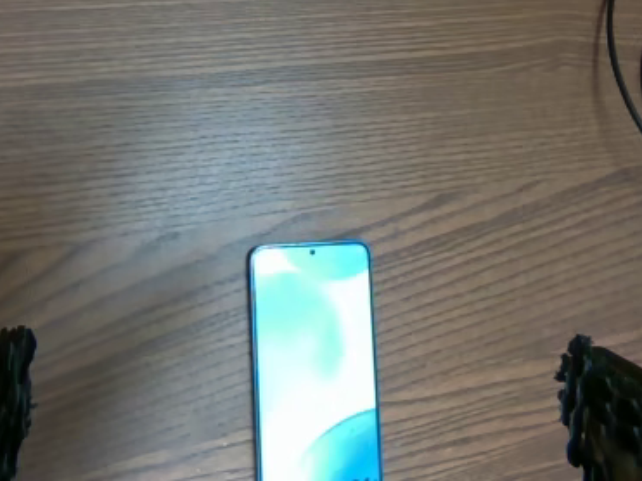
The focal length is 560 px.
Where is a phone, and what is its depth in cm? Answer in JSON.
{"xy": [314, 362], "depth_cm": 33.0}
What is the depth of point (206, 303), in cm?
32.4
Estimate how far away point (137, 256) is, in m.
0.32
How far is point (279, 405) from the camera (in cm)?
32.2
